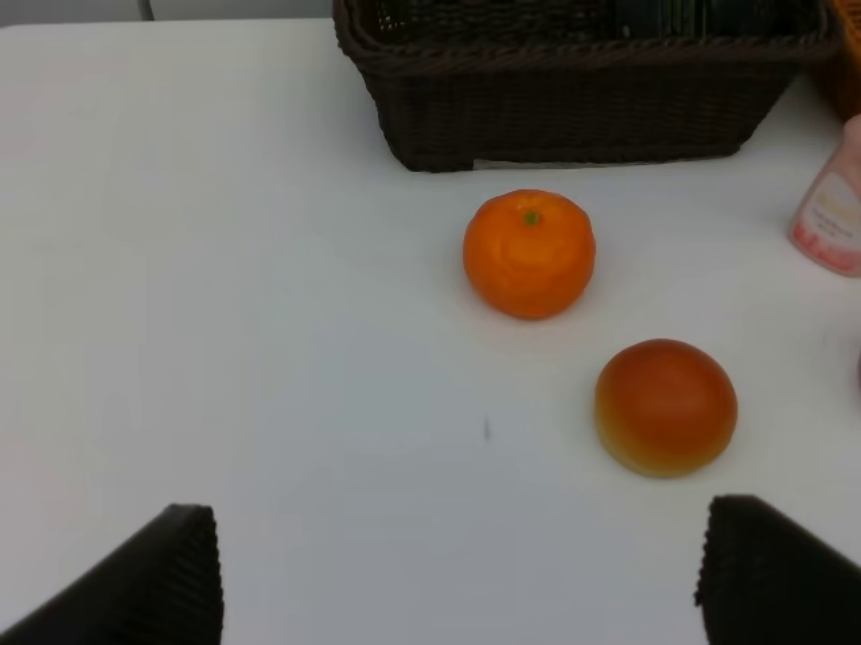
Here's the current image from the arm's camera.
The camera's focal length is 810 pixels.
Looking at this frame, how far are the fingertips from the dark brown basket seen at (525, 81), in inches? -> Approximately 14.2 in.
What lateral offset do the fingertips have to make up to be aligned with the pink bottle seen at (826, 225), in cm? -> 20.6 cm right.
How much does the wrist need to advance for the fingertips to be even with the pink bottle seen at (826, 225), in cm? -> Approximately 32.3 cm.
